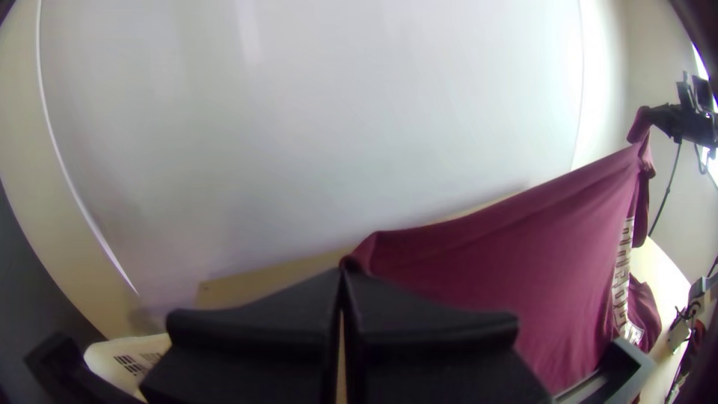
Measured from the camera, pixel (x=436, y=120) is 0.59 metres away.
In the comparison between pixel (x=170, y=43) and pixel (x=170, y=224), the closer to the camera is pixel (x=170, y=43).
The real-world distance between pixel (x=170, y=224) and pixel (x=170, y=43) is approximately 0.44 metres.
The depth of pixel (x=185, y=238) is 0.59 metres.
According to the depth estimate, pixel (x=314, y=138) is 0.55 metres from the camera.
